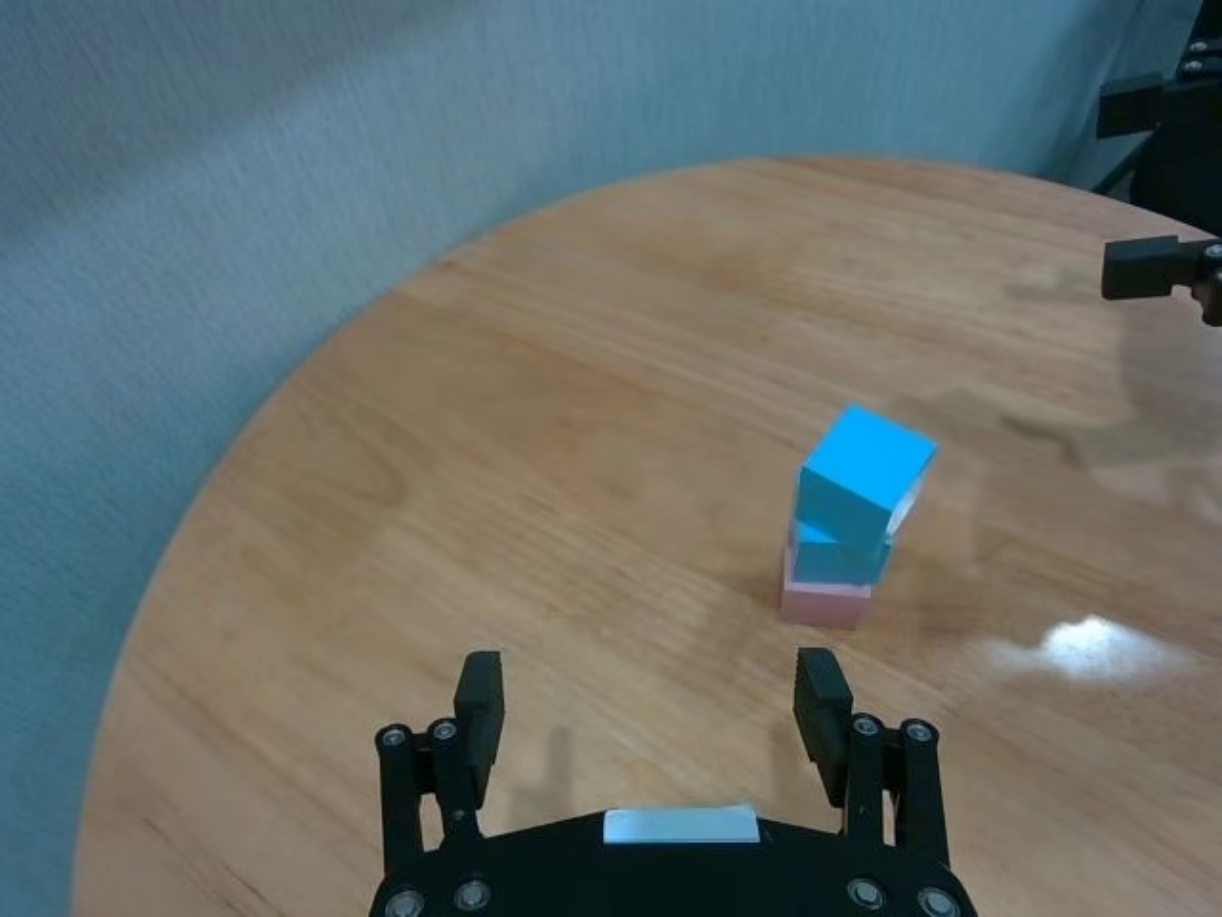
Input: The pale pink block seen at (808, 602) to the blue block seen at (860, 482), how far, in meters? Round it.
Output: They're about 0.07 m apart.
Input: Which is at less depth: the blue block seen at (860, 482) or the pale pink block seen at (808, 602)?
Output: Closer: the blue block
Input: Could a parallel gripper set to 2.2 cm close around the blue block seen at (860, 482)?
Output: No.
